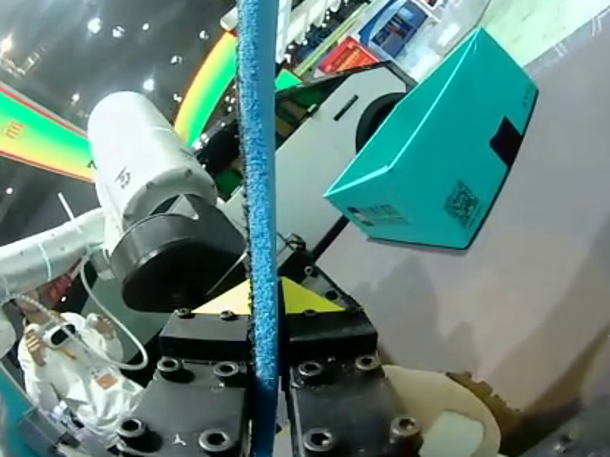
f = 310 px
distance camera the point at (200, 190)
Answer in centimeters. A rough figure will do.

Approximately 26 centimeters.

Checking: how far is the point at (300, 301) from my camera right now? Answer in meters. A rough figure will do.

0.10 meters.

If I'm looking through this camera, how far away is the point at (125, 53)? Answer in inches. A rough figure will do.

188 inches.

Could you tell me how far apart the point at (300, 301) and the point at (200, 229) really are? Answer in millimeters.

My estimate is 115 millimeters.

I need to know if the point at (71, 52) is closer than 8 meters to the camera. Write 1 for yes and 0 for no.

1

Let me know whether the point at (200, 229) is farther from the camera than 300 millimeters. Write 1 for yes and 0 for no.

0

